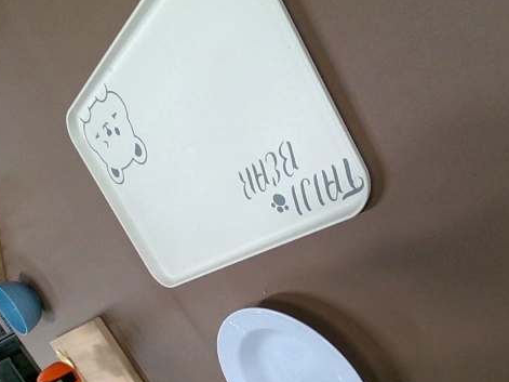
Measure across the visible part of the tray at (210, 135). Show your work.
Real size ≈ 26.5 cm
Edges: (141, 1), (267, 249)
Apparent size = √((267 - 141)² + (249 - 1)²) = 278 px
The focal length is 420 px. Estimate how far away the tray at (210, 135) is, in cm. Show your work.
Depth = focal length · real size / apparent size = 420 · 26.5 / 278 = 40.0 cm
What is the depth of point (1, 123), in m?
0.686
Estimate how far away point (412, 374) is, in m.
0.408
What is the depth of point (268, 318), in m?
0.449
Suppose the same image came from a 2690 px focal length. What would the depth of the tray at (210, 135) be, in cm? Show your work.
Depth = focal length · real size / apparent size = 2690 · 26.5 / 278 = 256.4 cm
